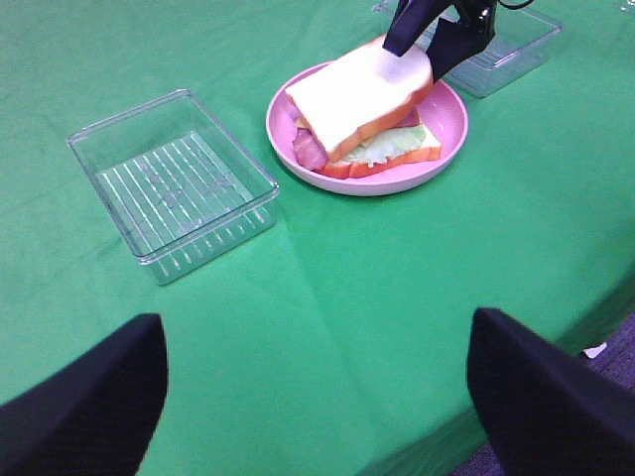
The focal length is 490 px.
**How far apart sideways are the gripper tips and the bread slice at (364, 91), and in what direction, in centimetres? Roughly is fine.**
right 5 centimetres

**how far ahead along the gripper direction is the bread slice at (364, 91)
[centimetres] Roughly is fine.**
39 centimetres

